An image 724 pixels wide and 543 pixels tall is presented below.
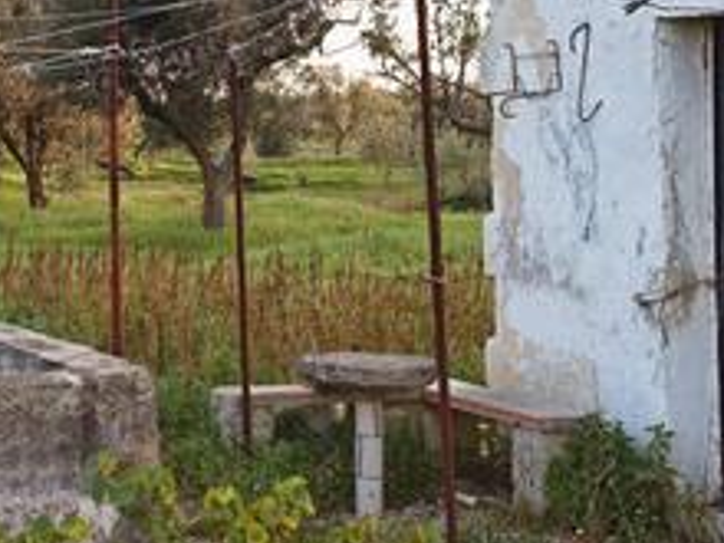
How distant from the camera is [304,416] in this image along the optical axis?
8490 mm

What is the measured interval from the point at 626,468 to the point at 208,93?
16.2 metres

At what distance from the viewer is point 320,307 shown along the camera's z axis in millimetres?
10277

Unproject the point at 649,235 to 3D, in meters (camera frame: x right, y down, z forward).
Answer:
(1.14, -0.15, 7.14)

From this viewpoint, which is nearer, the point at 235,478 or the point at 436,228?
the point at 436,228

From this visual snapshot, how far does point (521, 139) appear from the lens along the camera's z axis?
8026 mm

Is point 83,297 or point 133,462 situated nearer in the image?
point 133,462

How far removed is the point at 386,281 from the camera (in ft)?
36.9

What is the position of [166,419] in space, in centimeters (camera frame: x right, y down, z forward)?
(-94, 71, 849)

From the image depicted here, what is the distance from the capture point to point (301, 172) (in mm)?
33738

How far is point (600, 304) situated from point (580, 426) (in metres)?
0.52

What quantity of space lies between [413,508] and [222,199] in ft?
54.9

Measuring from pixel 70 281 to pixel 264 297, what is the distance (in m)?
1.58

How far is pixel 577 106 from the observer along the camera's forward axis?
7.56 m

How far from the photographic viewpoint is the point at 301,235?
20.1 meters

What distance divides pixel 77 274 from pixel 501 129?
177 inches

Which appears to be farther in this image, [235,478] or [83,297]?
[83,297]

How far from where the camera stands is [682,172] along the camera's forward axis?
7059 mm

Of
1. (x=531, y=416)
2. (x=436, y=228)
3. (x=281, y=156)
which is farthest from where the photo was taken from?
(x=281, y=156)

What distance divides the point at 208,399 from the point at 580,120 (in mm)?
2374

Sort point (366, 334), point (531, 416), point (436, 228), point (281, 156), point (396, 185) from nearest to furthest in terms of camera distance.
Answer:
point (436, 228), point (531, 416), point (366, 334), point (396, 185), point (281, 156)

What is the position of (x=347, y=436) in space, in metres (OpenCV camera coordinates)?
(-0.07, 0.77, 8.36)

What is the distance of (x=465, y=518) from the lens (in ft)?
24.0
